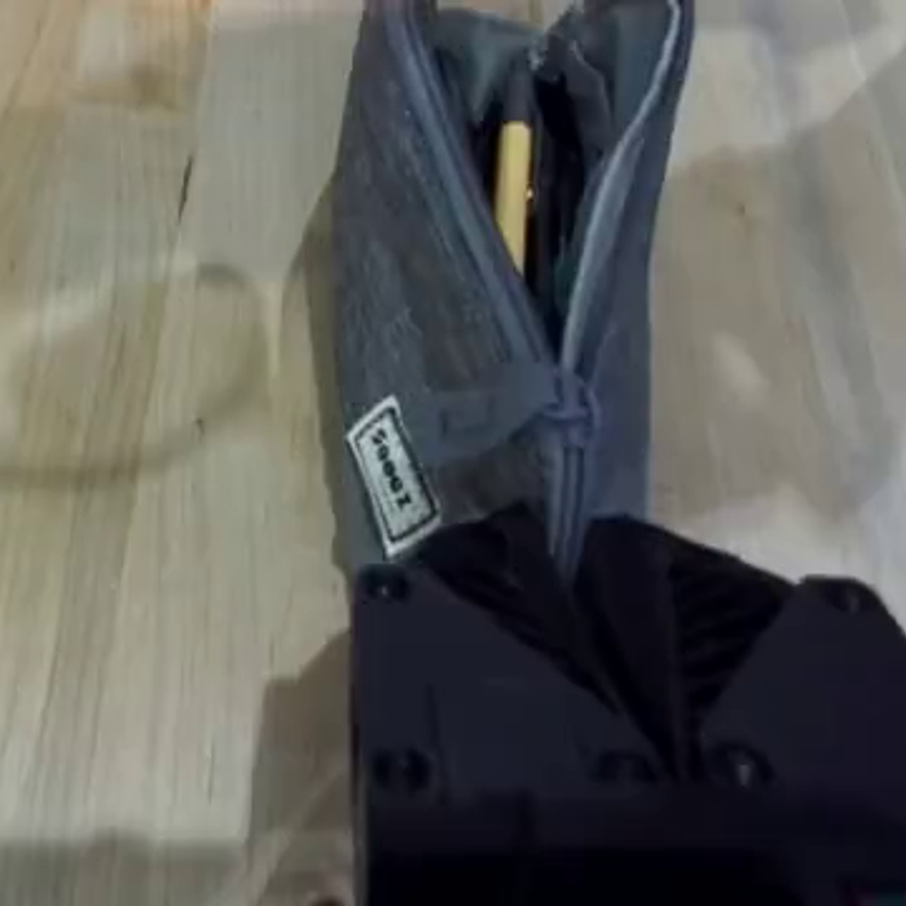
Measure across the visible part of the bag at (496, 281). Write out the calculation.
Actual span ≈ 7.7 cm
Endpoints: (335, 266), (648, 296)
Span in pixels = √((648 - 335)² + (296 - 266)²) = 314 px
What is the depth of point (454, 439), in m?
0.209
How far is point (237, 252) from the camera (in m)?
0.309
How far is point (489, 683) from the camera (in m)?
0.127
